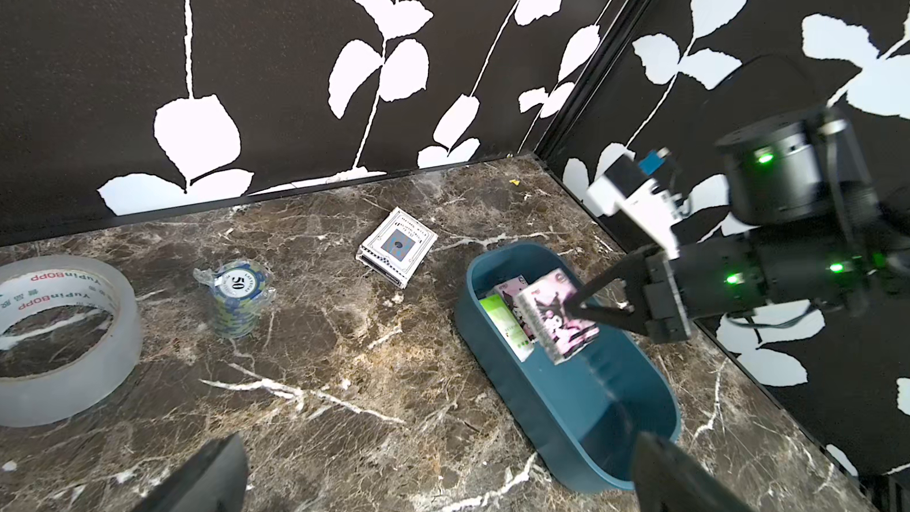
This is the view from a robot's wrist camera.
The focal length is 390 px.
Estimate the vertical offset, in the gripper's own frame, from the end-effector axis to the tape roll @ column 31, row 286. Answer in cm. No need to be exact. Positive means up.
-7

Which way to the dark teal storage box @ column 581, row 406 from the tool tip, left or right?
right

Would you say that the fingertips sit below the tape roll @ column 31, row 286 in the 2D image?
yes

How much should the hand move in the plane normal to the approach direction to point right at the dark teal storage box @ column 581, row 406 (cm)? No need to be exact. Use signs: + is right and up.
[15, -27]

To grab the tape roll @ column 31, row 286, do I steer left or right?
left

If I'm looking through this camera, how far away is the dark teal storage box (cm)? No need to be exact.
44

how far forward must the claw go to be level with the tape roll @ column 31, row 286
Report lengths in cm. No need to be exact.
17

